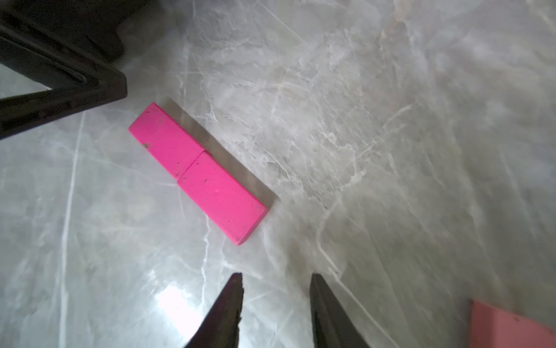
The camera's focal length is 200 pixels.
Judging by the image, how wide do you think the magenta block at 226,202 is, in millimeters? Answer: 28 mm
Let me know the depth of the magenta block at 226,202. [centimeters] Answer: 12.9 cm
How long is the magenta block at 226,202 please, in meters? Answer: 0.061 m
